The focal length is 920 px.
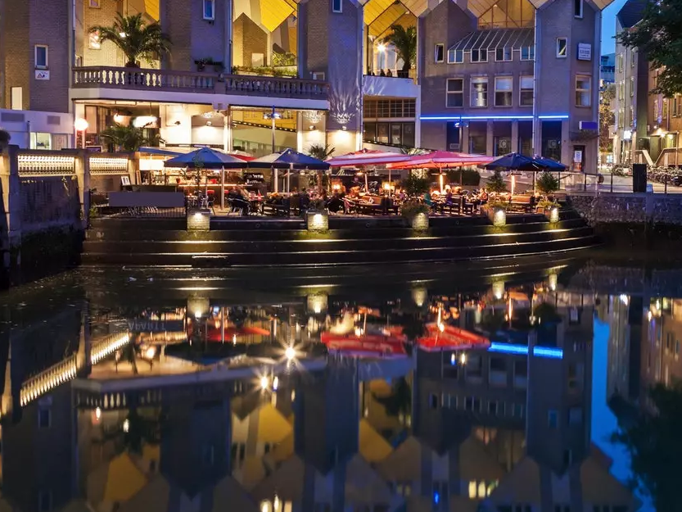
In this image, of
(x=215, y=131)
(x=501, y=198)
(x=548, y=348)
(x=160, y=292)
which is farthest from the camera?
(x=215, y=131)

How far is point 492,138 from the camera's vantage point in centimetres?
5378

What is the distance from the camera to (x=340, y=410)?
12.9m

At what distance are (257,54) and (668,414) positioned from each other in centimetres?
4763

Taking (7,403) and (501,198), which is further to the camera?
(501,198)

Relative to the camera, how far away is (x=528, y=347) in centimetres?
1724

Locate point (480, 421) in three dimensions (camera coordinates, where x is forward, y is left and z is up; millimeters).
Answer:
(12459, -1898, -2245)

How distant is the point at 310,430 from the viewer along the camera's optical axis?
39.4 ft

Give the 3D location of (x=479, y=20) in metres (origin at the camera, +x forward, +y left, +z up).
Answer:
(55.08, -8.44, 14.36)

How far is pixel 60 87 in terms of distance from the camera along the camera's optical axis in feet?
140

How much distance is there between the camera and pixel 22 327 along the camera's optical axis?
1898cm

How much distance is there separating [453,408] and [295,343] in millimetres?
5035

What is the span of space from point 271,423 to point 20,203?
14699 mm

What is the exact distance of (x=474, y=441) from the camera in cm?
1156

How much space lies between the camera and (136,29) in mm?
45076

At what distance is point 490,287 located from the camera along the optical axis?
24889 mm

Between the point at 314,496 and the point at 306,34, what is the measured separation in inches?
1697

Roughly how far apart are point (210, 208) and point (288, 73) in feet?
67.7

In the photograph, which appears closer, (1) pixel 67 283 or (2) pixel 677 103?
(1) pixel 67 283

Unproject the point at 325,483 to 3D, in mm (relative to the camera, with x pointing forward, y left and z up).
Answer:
(10094, 155, -2454)

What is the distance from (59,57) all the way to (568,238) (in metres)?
24.3

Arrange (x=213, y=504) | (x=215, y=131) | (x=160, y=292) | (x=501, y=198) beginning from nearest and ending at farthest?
(x=213, y=504) < (x=160, y=292) < (x=501, y=198) < (x=215, y=131)

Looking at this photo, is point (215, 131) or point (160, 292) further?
point (215, 131)
